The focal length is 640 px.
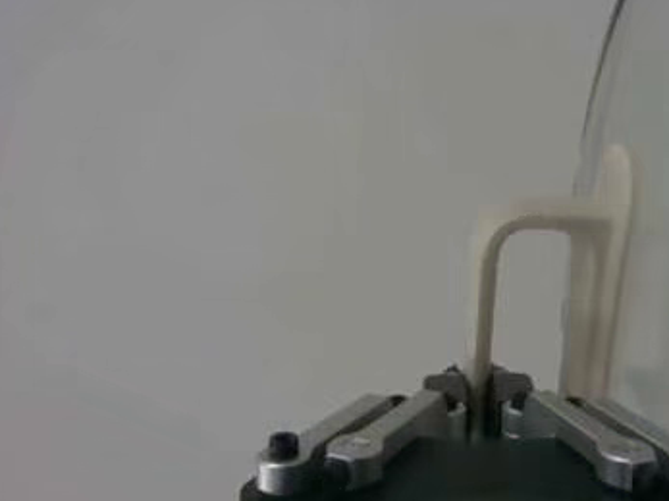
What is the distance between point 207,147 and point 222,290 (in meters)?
0.133

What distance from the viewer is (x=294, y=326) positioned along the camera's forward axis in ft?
2.014

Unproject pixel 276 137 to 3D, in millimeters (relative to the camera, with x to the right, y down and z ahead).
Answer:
(-46, -96, 551)

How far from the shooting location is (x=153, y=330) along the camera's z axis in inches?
25.62

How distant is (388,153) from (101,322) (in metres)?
0.333

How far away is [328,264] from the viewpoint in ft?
1.916

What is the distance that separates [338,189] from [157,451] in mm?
350

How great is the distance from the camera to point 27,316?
67.7 cm

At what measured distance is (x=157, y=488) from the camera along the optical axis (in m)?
0.722

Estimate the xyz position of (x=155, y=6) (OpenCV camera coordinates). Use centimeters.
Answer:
(-14.2, -19.8, 53.8)

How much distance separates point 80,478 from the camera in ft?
2.394

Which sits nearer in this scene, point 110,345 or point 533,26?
point 533,26

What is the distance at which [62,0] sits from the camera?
1.829 ft

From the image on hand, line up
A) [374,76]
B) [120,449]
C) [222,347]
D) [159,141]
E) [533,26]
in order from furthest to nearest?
[120,449] > [222,347] > [159,141] > [374,76] > [533,26]

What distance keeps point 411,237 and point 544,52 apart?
0.629ft

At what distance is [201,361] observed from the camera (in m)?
0.650

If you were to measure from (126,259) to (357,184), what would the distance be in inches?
9.31

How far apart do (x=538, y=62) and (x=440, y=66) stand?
3.07 inches

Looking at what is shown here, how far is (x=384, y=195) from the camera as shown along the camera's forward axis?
546 mm

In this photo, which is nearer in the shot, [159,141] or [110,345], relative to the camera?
[159,141]

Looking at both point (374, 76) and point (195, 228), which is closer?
point (374, 76)

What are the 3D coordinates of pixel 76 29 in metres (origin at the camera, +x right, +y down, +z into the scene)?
(-0.211, -0.184, 0.563)

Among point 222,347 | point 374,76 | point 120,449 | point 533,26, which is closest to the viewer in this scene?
point 533,26
